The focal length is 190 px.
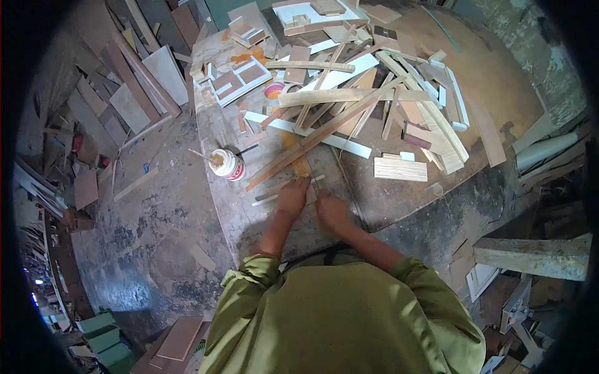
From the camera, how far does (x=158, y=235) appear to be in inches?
61.69

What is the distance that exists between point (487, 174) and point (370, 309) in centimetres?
226.4

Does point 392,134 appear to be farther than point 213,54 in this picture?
No

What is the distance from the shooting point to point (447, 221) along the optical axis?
4.589ft

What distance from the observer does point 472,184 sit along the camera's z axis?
1468 mm

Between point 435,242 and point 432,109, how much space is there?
1.341 metres

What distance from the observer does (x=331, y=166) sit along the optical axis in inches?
24.63

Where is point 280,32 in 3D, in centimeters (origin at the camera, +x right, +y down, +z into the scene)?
(-12.2, -71.3, 67.5)

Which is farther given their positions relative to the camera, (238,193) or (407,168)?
(238,193)

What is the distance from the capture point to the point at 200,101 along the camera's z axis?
682 millimetres

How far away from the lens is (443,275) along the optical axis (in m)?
1.319

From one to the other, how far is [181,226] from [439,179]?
1940mm

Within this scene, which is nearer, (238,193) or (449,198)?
(238,193)

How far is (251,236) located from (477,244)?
91.10 inches

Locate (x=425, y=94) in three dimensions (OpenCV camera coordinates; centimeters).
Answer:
(44.8, -34.1, 55.5)

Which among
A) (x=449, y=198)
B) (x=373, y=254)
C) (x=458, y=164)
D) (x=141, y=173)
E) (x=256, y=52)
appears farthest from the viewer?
(x=141, y=173)

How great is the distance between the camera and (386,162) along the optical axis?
54.3 cm

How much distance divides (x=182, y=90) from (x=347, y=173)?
1.945m

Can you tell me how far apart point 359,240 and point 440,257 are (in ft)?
4.916

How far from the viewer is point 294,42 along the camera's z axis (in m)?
0.643

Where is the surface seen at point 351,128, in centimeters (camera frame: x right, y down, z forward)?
(13.5, -17.2, 54.4)

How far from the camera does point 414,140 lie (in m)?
0.527

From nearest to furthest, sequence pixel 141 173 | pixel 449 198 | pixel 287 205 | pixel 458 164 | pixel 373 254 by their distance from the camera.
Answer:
pixel 373 254 < pixel 287 205 < pixel 458 164 < pixel 449 198 < pixel 141 173
